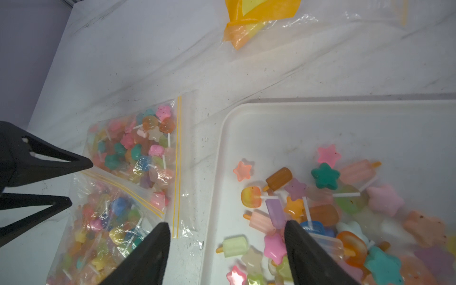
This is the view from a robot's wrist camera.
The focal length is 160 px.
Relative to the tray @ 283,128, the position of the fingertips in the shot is lower.
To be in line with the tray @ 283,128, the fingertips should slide 6.7 cm to the right.
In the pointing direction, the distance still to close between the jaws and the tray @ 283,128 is 11.0 cm.
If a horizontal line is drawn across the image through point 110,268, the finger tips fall above it.
